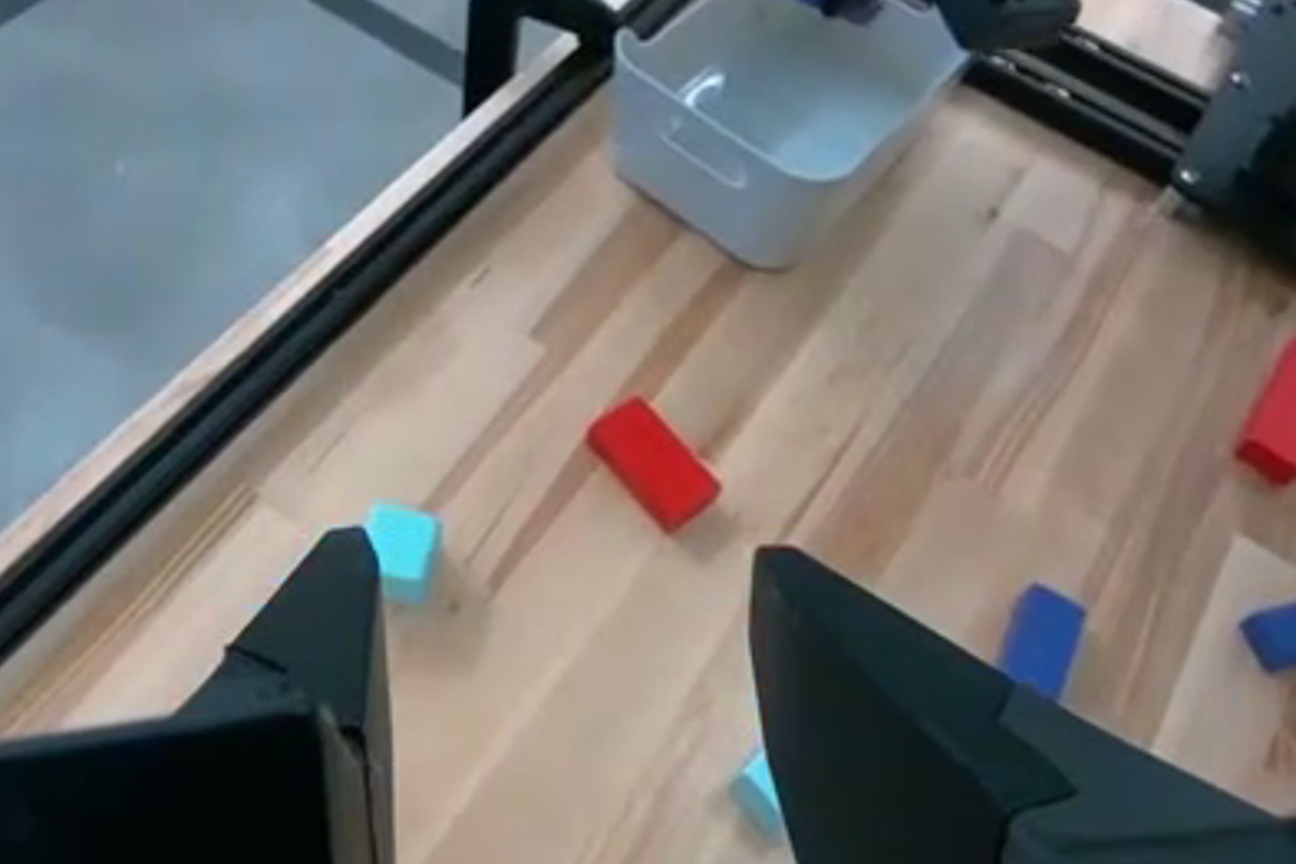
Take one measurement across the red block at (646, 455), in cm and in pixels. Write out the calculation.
Real size ≈ 6.0 cm
Edge pixels: (609, 414), (697, 512)
Size in the image = √((697 − 609)² + (512 − 414)²) = 132 px
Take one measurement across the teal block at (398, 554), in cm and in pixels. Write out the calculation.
Real size ≈ 3.6 cm
Edge pixels: (390, 597), (408, 510)
Size in the image = √((408 − 390)² + (597 − 510)²) = 89 px
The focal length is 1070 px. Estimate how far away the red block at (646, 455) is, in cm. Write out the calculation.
Distance from the camera = focal length × real size / size in the image = 1070 × 6.0 / 132 = 48.6 cm
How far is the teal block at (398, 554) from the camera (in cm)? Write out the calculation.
Distance from the camera = focal length × real size / size in the image = 1070 × 3.6 / 89 = 43.3 cm
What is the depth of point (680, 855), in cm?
41.1
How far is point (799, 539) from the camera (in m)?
0.485
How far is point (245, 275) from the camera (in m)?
1.562
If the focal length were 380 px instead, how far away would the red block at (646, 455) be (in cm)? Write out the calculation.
Distance from the camera = focal length × real size / size in the image = 380 × 6.0 / 132 = 17.3 cm
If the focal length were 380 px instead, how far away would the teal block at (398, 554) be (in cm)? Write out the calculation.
Distance from the camera = focal length × real size / size in the image = 380 × 3.6 / 89 = 15.4 cm
